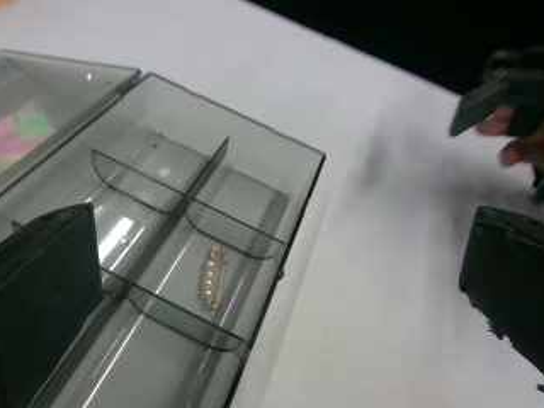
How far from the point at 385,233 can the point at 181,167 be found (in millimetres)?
150

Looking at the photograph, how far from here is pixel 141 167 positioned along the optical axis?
0.23 meters

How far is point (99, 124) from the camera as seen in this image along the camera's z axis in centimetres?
20.0

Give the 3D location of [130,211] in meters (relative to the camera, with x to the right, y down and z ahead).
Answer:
(-0.084, 0.005, 0.211)

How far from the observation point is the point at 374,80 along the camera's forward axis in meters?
0.41

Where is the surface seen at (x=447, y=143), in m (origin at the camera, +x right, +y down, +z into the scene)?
(0.172, -0.059, 0.376)

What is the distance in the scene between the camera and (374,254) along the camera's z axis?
253 mm

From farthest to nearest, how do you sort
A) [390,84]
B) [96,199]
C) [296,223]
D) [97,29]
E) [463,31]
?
[463,31] → [390,84] → [97,29] → [96,199] → [296,223]

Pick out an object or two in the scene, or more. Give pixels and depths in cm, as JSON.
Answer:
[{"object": "pearl brooch", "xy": [213, 277], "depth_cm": 20.2}]

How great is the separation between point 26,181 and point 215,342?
11.8cm

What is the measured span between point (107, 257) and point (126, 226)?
2.2cm

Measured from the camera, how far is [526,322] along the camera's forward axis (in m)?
0.07

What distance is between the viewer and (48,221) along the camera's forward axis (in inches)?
2.91

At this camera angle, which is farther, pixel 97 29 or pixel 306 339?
pixel 97 29

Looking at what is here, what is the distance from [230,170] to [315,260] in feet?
0.28

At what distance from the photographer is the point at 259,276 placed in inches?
8.33

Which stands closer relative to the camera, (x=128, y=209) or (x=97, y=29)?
(x=128, y=209)

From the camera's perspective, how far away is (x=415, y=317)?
232mm
